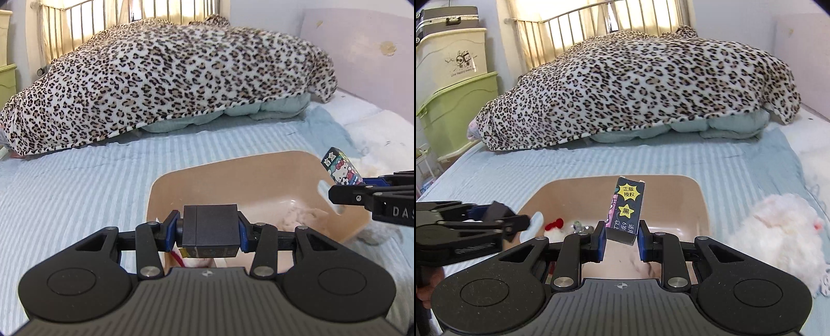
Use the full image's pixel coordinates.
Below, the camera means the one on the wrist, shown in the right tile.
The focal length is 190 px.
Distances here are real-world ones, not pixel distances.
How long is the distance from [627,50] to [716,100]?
1.194ft

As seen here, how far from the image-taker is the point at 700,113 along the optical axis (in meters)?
0.554

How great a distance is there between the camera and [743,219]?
342 mm

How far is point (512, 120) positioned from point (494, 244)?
0.801m

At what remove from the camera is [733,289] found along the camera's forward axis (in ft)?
0.159

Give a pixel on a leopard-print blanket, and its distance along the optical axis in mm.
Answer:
(649,88), 550 mm

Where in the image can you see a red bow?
(559, 222)

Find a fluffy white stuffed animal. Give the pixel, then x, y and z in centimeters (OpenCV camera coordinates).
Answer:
[778,227], at (22.9, 6.8, 20.8)

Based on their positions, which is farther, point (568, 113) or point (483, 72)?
point (483, 72)

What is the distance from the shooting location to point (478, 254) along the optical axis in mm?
114

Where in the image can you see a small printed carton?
(627, 209)

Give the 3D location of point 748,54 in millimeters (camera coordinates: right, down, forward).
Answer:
(403, -405, 418)

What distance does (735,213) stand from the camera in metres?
0.359

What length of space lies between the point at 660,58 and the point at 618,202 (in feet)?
1.927

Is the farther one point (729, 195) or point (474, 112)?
point (474, 112)

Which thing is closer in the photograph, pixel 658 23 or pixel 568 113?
pixel 568 113

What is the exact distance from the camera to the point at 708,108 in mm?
538

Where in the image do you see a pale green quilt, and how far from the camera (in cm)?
(692, 126), 64.2 cm

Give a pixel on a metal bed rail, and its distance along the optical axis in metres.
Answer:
[571,28], 1.457 metres

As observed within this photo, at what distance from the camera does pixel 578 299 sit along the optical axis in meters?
0.049

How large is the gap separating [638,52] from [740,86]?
0.362m

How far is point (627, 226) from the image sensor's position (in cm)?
11.5

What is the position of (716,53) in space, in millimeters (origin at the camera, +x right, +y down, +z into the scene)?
(296, -401, 457)
